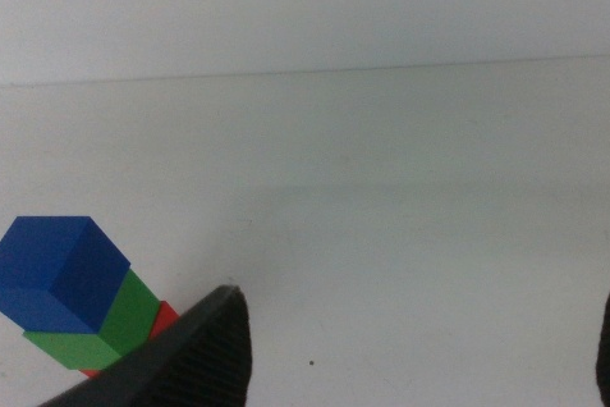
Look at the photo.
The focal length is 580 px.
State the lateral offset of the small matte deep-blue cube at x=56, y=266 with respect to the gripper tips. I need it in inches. 7.5 in to the left
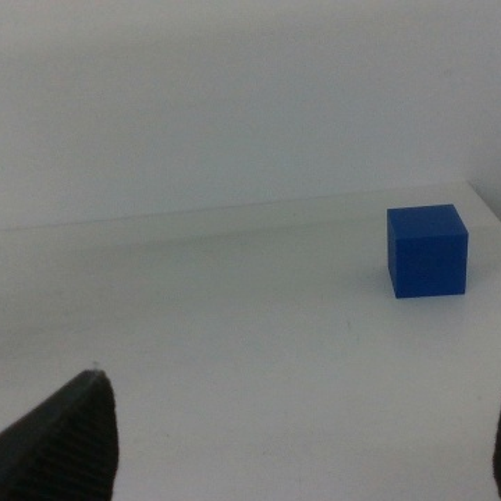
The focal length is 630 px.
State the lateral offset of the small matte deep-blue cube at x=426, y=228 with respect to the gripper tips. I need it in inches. 4.1 in to the right
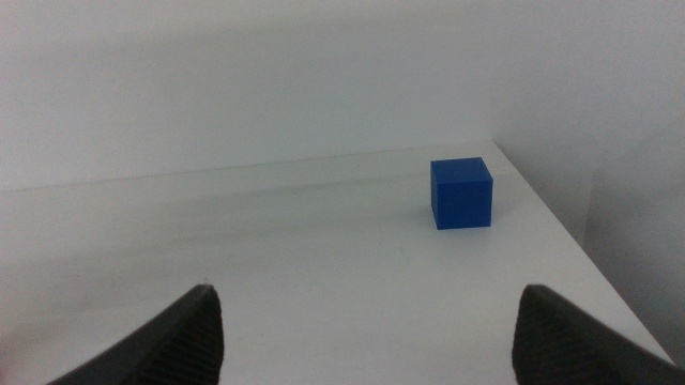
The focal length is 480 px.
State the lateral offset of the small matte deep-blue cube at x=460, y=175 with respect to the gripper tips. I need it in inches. 4.1 in to the right
